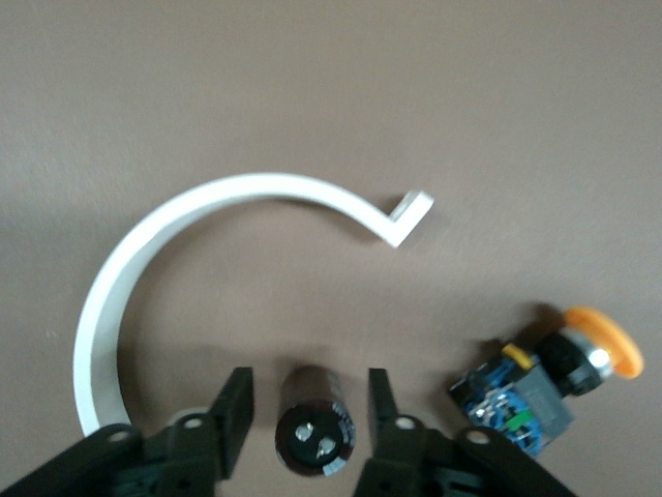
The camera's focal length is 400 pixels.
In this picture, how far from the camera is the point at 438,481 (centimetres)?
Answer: 10.5
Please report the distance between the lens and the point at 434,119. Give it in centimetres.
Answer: 19.1
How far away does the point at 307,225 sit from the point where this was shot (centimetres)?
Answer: 18.6
